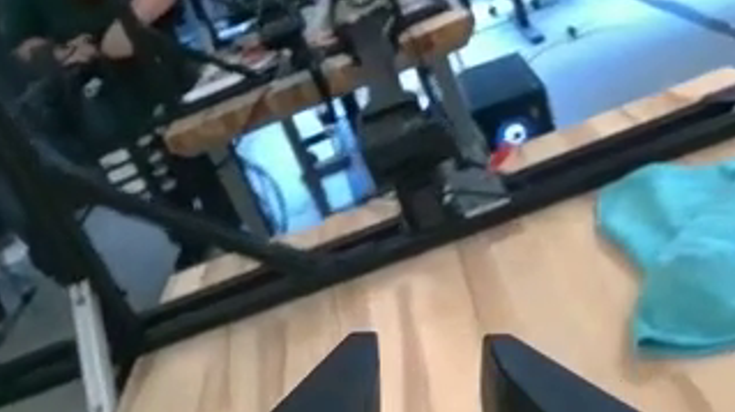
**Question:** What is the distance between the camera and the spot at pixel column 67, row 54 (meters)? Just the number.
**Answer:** 2.00

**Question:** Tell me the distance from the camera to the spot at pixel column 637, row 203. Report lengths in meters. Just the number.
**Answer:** 0.70

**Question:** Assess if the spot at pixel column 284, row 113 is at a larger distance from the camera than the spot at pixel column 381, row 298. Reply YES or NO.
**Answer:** YES

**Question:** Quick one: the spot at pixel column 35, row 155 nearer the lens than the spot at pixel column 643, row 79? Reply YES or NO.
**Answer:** YES

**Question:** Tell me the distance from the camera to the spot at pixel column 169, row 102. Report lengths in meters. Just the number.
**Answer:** 2.01

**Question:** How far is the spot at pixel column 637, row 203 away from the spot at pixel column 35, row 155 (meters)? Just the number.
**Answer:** 0.59

